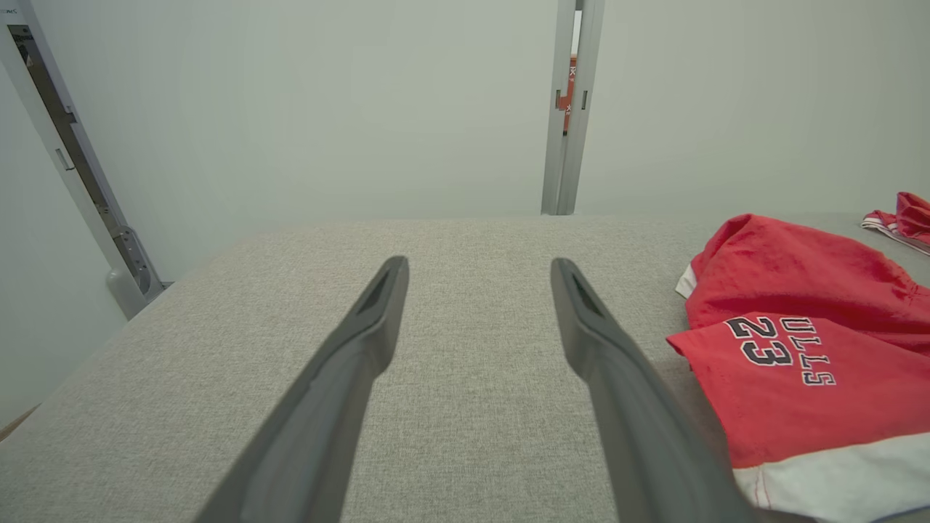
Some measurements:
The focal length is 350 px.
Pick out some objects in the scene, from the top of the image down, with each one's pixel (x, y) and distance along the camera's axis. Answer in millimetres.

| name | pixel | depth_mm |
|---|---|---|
| red cloth | [753, 262] | 256 |
| red jersey | [809, 347] | 218 |

